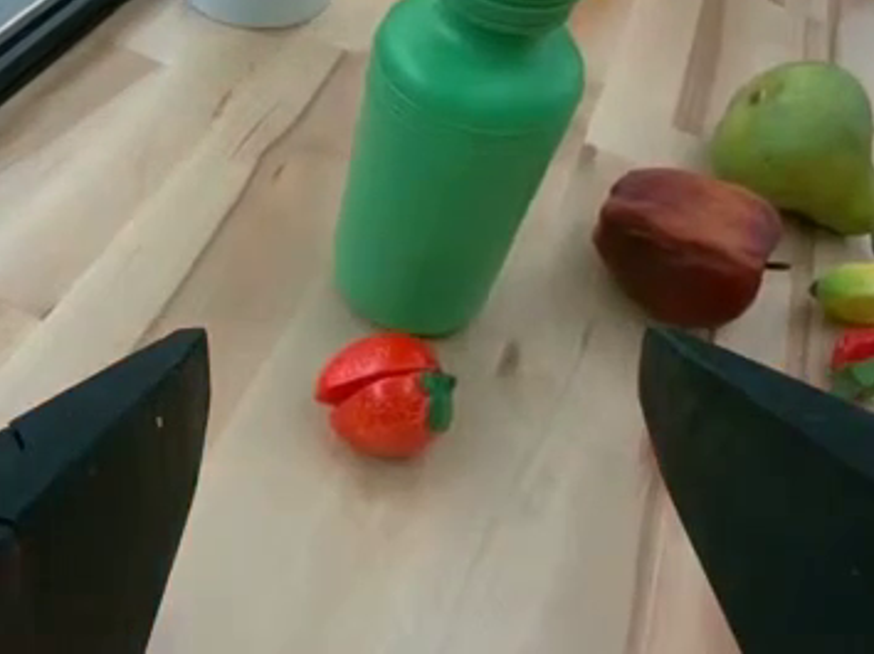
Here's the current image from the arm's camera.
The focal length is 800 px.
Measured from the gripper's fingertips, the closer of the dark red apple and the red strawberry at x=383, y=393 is the red strawberry.
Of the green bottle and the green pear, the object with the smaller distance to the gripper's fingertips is the green bottle.
